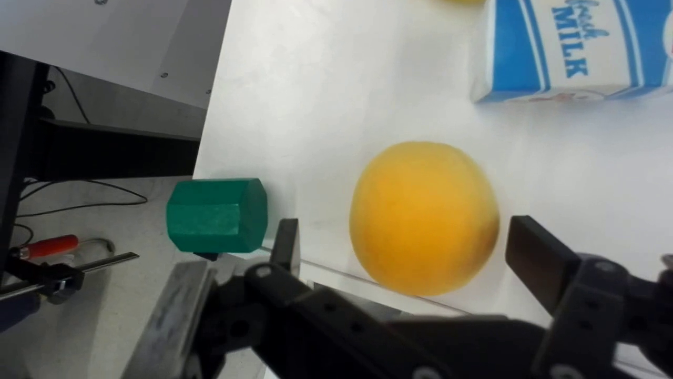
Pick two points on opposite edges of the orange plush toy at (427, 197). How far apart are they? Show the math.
Real size ≈ 7.0 cm
Edge pixels: (415, 296), (434, 143)
Apparent size = √((434 − 415)² + (296 − 143)²) = 154 px
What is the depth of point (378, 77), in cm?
21.0
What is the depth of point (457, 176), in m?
0.163
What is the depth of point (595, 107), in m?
0.191
